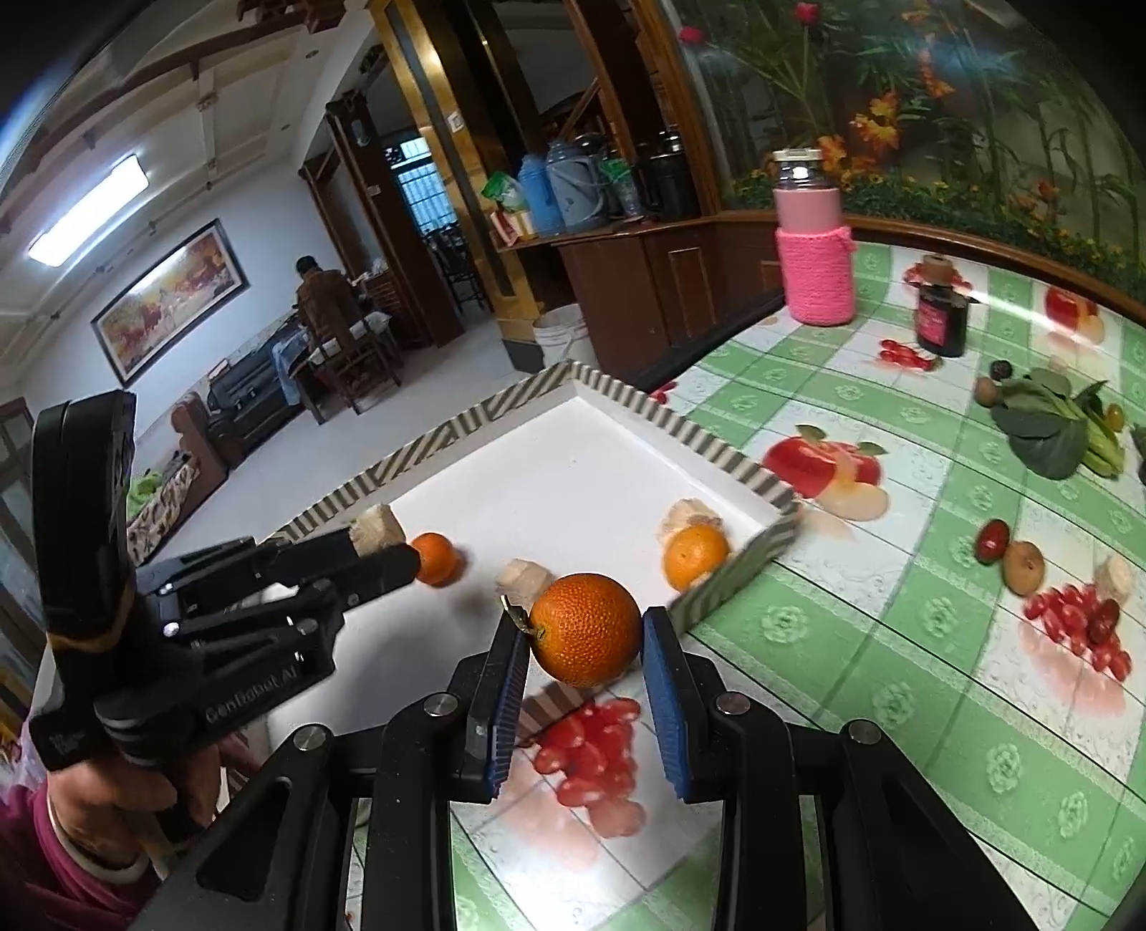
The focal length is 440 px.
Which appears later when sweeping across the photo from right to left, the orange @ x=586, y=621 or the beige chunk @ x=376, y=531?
The beige chunk.
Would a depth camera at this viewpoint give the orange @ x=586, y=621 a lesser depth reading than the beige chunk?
Yes.
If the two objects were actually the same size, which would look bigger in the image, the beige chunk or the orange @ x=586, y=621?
The orange.
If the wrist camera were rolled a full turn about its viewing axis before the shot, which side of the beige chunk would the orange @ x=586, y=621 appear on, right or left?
Right.
